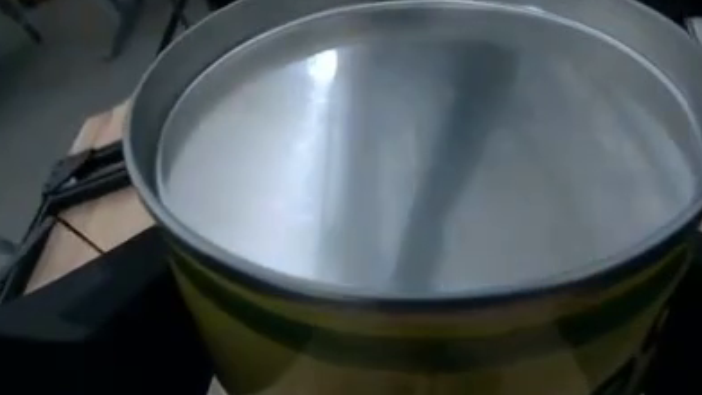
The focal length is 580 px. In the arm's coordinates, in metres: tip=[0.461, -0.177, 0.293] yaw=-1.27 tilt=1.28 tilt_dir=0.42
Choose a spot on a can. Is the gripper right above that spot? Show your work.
Can: at (428, 137)
Spot straight below the gripper: (429, 225)
Gap right in the picture ≈ 0.010 m
Gap up in the picture ≈ -0.012 m (as if seen from straight overhead; perspective puts the point's pixel above the landing spot)
Picture right, in the arm's axes = (cos(yaw), sin(yaw)) = (cos(-1.27), sin(-1.27)) = (0.296, -0.955)
Picture up, in the arm's axes = (-sin(yaw), cos(yaw)) = (0.955, 0.296)
Move = gap right · picture right + gap up · picture up = 0.010 · (0.296, -0.955) + (-0.012) · (0.955, 0.296) = (-0.009, -0.013) m
New position = tip + move = (0.461, -0.177) + (-0.009, -0.013) = (0.452, -0.190) m
Length of the move = √((-0.009)² + (-0.013)²) = 0.016 m
Lined up (within 0.02 m)? 0.016 < 0.02, so yes
